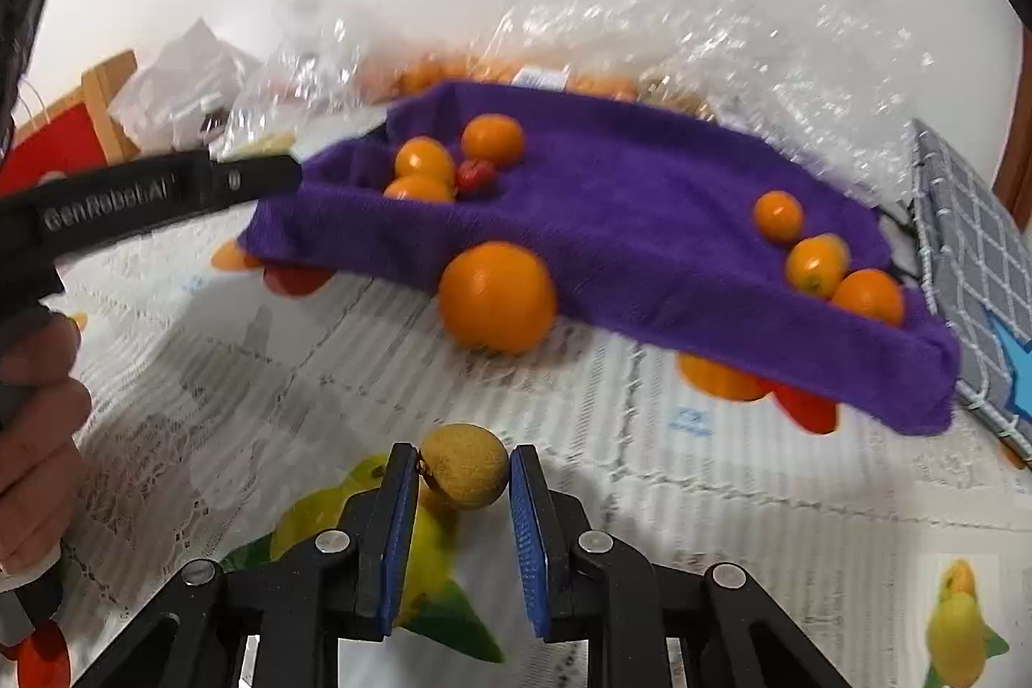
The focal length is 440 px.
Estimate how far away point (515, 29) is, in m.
0.367
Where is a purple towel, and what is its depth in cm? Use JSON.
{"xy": [633, 200], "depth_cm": 24.2}
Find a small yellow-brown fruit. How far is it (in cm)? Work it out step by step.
Location: (464, 457)
Edges: (458, 423), (473, 509)
Size in the image = sqrt((473 - 458)**2 + (509 - 423)**2) = 87 px
True size ~ 2.5 cm
Distance from the camera = focal length * true size / size in the image = 440 * 2.5 / 87 = 12.6 cm
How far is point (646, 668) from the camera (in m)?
0.047
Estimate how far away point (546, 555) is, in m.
0.076
